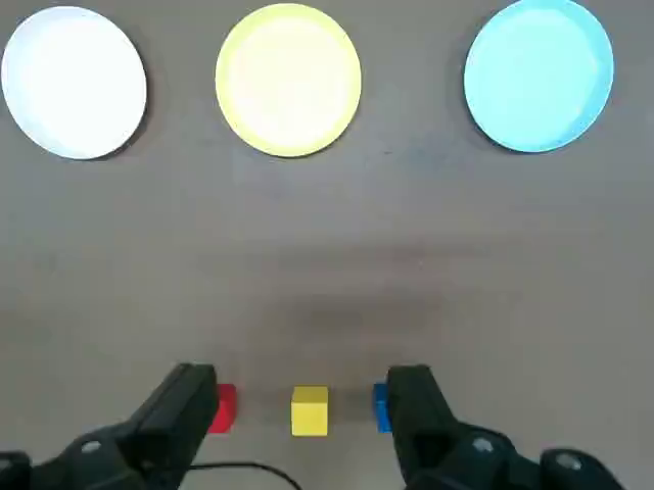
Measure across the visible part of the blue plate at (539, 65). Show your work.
True span ~ 18.8 cm
Opposite edges: (464, 76), (612, 76)
Apparent span = 612 - 464 = 148 px
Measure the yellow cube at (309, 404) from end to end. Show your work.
True span ~ 6.4 cm
Opposite edges: (309, 386), (309, 435)
Apparent span = 435 - 386 = 49 px
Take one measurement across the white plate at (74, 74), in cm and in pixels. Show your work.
True span ~ 18.2 cm
Opposite edges: (24, 131), (123, 33)
Apparent span = sqrt((123 - 24)**2 + (131 - 33)**2) = 139 px
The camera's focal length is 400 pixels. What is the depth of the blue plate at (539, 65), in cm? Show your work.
Distance from the camera = focal length * true span / apparent span = 400 * 18.8 / 148 = 50.8 cm
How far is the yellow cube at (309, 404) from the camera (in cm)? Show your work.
Distance from the camera = focal length * true span / apparent span = 400 * 6.4 / 49 = 52.2 cm
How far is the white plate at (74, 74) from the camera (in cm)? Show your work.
Distance from the camera = focal length * true span / apparent span = 400 * 18.2 / 139 = 52.4 cm
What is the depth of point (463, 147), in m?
0.524
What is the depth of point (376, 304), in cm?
56.0
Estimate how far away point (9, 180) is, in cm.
53.4
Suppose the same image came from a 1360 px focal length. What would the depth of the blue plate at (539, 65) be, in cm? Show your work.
Distance from the camera = focal length * true span / apparent span = 1360 * 18.8 / 148 = 172.8 cm
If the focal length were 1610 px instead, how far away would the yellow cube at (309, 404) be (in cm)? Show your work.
Distance from the camera = focal length * true span / apparent span = 1610 * 6.4 / 49 = 210.3 cm
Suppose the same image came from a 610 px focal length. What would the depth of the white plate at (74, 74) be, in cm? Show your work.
Distance from the camera = focal length * true span / apparent span = 610 * 18.2 / 139 = 79.9 cm
